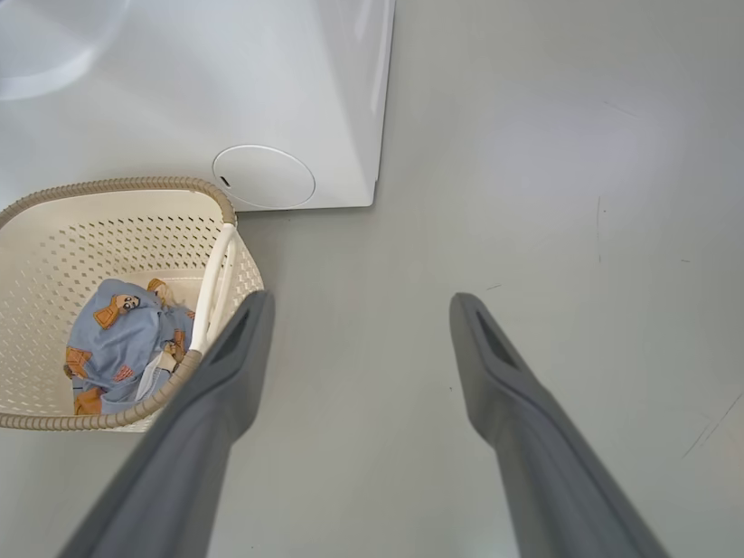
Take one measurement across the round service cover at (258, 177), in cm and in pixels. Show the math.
True size ≈ 10.4 cm
Edges: (216, 177), (314, 177)
Size in the image = 314 − 216 = 98 px
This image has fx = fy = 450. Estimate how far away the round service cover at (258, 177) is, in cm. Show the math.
Distance from the camera = focal length × true size ÷ size in the image = 450 × 10.4 ÷ 98 = 47.8 cm
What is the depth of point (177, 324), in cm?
44.9
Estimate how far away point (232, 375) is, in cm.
7.7
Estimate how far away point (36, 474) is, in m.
0.44
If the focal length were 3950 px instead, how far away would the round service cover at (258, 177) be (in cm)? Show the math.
Distance from the camera = focal length × true size ÷ size in the image = 3950 × 10.4 ÷ 98 = 419.2 cm
